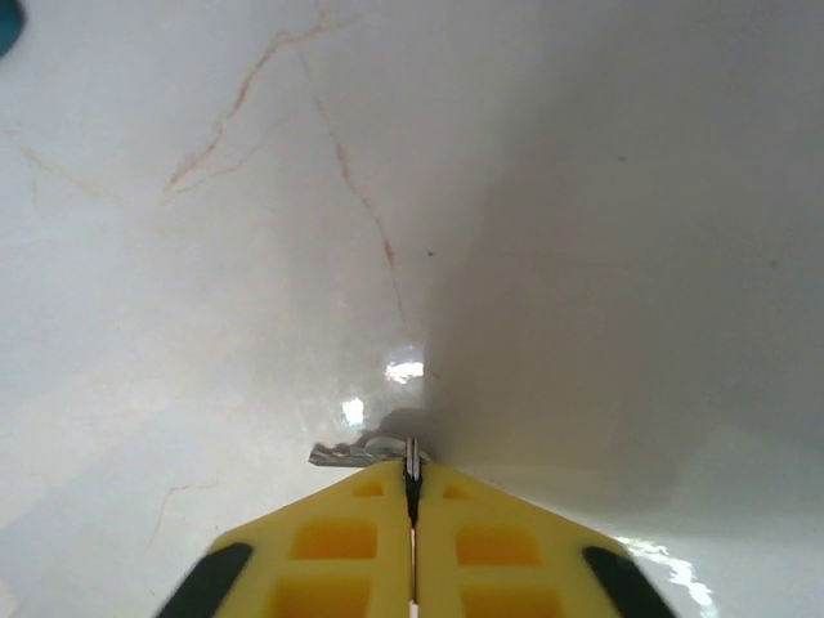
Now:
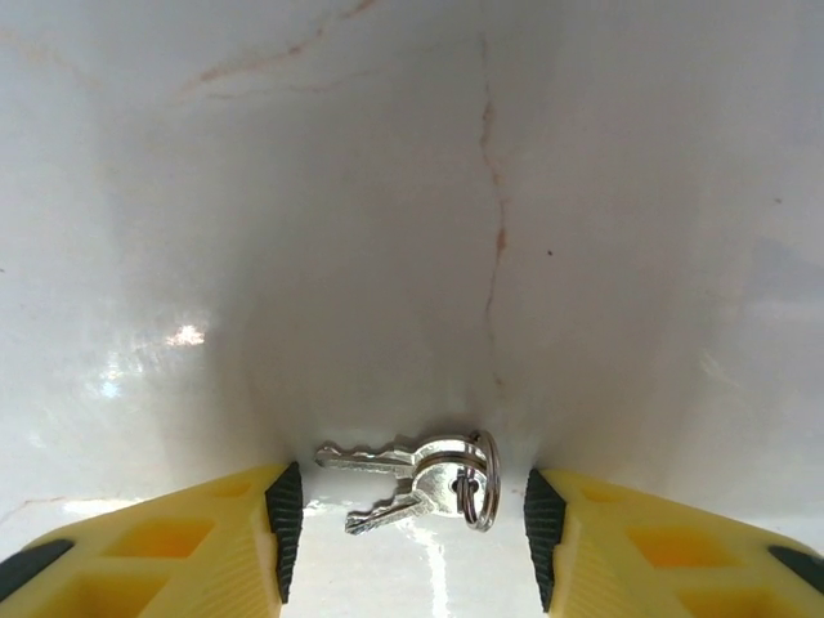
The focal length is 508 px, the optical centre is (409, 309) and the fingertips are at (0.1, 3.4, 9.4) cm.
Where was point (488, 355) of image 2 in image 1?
[413, 353]
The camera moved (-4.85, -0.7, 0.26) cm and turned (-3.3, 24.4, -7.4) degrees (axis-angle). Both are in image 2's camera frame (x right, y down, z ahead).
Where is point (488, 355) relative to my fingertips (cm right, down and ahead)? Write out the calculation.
Same point in image 1: (413, 353)
Lens distortion: small
Without the rotation = (413, 353) rotated by (3.3, -24.4, 7.4) degrees = (180, 311)
Disparity in x = 180 − 488 = -308 px
Pixels from centre = 180 − 409 = -229 px
Depth = (focal length × move right − pixels from centre × move ahead) / disparity = (508 × (-4.85) − (-229) × 0.26) / (-308) = (-2463.8 − (-59.54)) / (-308) = -2404.26 / (-308) = 7.8 cm
Right of the camera = (x − centre x) × depth / focal length = (488 − 409) × 7.8 / 508 = 1.2 cm
Down from the camera = (y − centre y) × depth / focal length = (355 − 309) × 7.8 / 508 = 0.7 cm
Offset = (right, down, depth) − fingertips = (1.2, 0.7, 7.8) − (0.1, 3.4, 9.4) = (1.1, -2.7, -1.6) cm
Between the fingers? no
